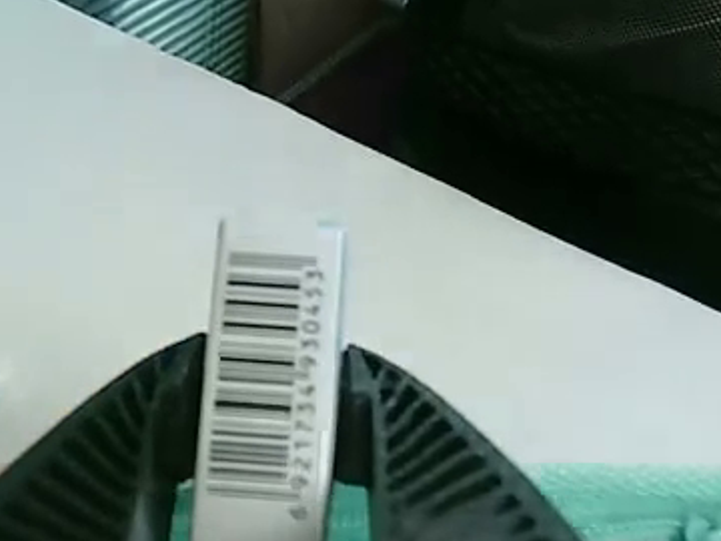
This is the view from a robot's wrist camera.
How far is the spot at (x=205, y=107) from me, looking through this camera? Somewhere near 525 millimeters.
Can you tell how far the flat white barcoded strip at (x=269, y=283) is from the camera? Close to 122 millimeters.
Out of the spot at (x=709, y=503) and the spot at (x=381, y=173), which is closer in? That's the spot at (x=709, y=503).
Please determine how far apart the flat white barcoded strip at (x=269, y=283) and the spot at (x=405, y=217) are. Around 378 millimeters, point to point.
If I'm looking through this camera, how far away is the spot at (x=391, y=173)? 520 millimeters from the camera.
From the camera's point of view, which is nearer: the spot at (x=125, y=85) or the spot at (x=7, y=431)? The spot at (x=7, y=431) is closest.
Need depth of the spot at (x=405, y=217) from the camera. It's about 496 millimeters away.
